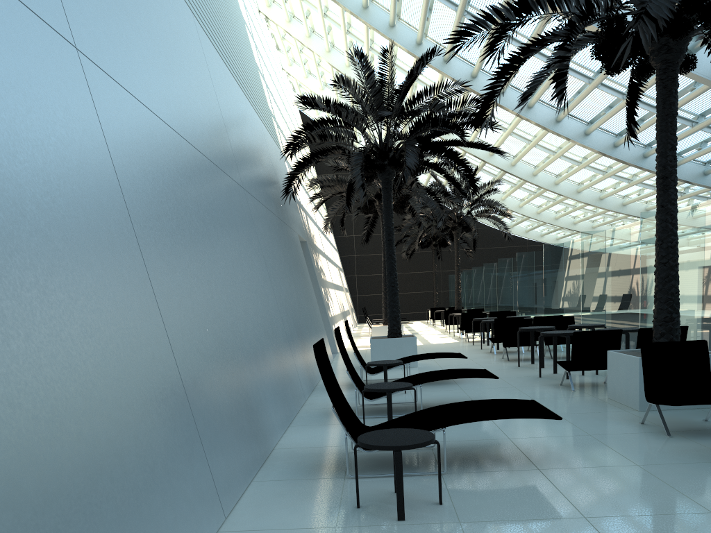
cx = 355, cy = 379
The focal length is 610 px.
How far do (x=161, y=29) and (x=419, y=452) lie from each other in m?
5.21

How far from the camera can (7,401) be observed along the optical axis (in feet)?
7.47

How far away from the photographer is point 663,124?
24.0 ft

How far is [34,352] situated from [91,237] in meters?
1.10

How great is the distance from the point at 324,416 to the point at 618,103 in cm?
1320

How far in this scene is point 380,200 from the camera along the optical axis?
18071 millimetres

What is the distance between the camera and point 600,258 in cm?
1252

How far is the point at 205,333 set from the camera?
504cm

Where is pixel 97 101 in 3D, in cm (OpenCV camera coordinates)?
(-172, -185, 403)

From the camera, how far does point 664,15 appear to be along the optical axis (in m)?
5.62

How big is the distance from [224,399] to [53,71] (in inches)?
102

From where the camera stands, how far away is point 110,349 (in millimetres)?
3231

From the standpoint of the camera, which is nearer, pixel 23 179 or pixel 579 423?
pixel 23 179

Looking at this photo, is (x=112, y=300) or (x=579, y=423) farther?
(x=579, y=423)

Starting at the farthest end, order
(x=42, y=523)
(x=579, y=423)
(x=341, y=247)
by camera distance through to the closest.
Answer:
(x=341, y=247)
(x=579, y=423)
(x=42, y=523)

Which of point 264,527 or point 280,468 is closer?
point 264,527

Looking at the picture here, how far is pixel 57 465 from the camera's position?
2480 mm

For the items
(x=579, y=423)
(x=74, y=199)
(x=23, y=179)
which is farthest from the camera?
(x=579, y=423)

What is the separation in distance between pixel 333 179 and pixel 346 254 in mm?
19522

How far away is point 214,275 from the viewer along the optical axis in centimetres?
586

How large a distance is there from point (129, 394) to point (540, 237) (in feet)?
119

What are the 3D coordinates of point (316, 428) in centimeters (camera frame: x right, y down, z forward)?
(-46, 59, 724)

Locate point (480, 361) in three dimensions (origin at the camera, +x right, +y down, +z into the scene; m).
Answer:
(2.79, -0.40, 13.47)
